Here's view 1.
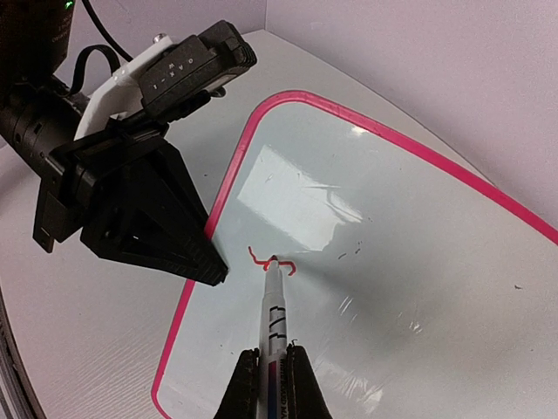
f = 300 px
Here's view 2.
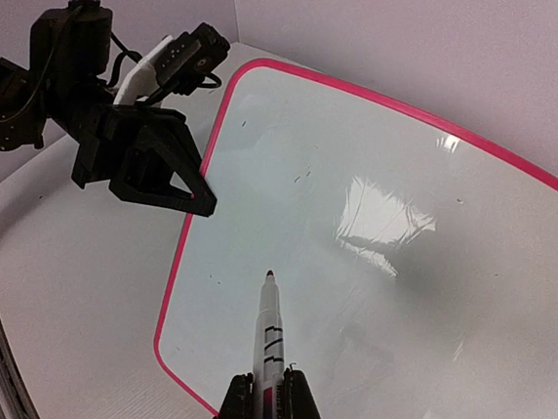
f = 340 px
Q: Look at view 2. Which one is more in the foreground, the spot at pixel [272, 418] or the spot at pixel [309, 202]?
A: spot at pixel [272, 418]
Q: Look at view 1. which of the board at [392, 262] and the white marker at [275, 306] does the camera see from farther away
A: board
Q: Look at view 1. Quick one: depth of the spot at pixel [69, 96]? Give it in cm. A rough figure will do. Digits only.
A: 14
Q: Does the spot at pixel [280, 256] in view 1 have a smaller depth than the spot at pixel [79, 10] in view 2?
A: yep
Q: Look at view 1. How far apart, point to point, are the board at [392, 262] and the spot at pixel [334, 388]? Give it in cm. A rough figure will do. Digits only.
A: 9
